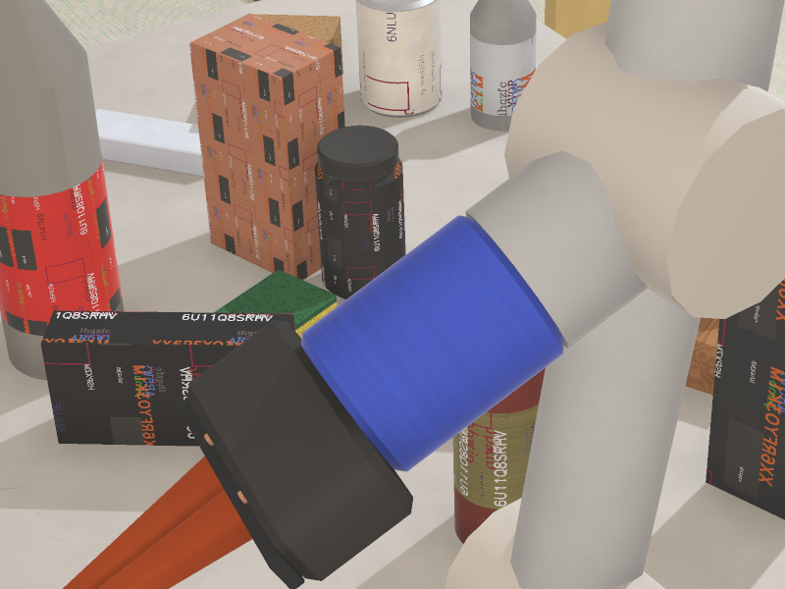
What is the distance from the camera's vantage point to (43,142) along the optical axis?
3.906 ft

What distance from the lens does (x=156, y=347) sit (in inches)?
46.65

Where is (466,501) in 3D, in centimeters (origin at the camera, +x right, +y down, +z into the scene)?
(4.6, 12.8, 111.8)

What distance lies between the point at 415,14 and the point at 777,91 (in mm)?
2024

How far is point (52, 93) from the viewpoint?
3.858ft

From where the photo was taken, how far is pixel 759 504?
1.158 meters

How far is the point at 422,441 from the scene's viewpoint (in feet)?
2.133

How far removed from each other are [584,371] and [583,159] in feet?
0.516

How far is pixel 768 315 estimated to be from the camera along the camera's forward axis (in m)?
1.080

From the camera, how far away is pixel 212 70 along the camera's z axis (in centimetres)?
133.7

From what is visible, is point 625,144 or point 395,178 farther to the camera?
point 395,178

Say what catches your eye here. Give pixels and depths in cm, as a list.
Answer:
- jar (358, 206): 131.2 cm
- block (149, 141): 153.5 cm

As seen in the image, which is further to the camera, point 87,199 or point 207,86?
point 207,86

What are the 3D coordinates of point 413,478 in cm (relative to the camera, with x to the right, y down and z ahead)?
(1.4, 12.2, 119.7)

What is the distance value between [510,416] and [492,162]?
19.72 inches

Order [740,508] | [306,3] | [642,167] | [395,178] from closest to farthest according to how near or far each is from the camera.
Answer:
1. [642,167]
2. [740,508]
3. [395,178]
4. [306,3]

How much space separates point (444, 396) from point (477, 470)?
460 mm

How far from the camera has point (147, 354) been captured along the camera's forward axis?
118.9 cm
